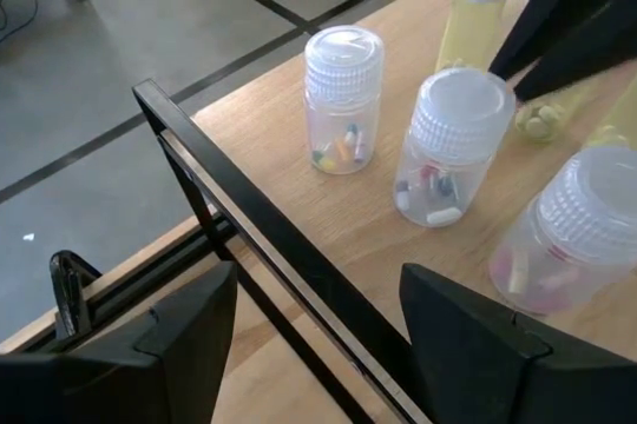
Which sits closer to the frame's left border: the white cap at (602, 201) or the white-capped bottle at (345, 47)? the white-capped bottle
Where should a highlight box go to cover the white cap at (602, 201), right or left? right
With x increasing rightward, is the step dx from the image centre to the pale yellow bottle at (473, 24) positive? yes
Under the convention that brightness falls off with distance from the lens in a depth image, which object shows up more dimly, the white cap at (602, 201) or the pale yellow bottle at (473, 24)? the pale yellow bottle
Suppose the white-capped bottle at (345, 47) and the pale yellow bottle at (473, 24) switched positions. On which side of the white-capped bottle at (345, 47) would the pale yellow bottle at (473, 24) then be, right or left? left
